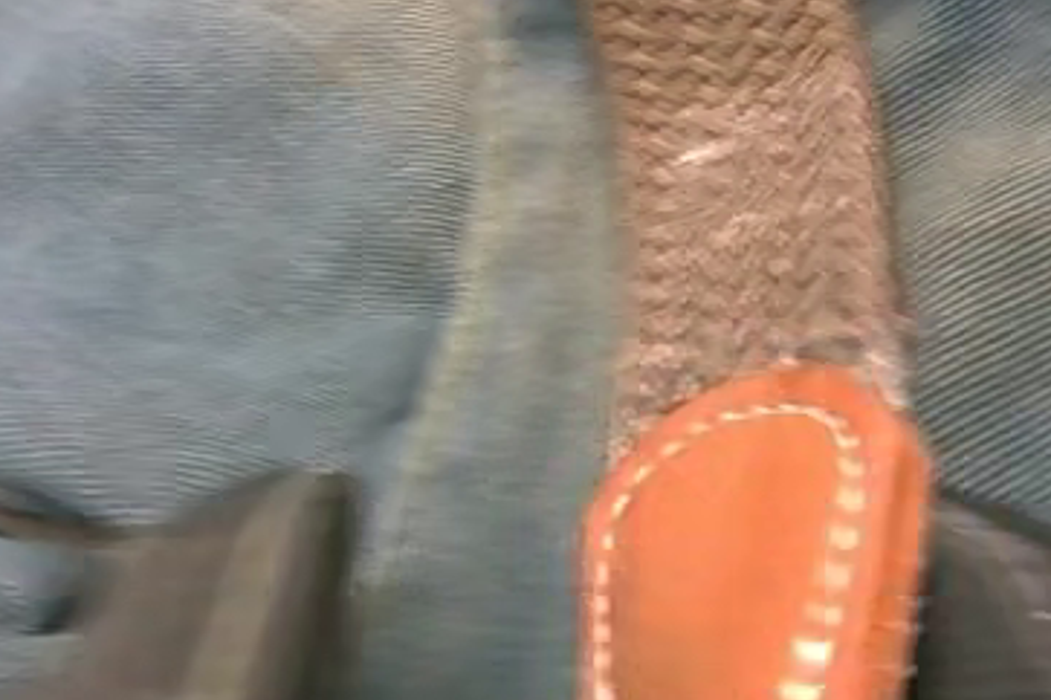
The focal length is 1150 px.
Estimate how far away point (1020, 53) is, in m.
0.112
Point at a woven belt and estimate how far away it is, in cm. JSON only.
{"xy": [751, 571], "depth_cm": 8.5}
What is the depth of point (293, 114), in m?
0.127
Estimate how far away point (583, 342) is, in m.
0.106
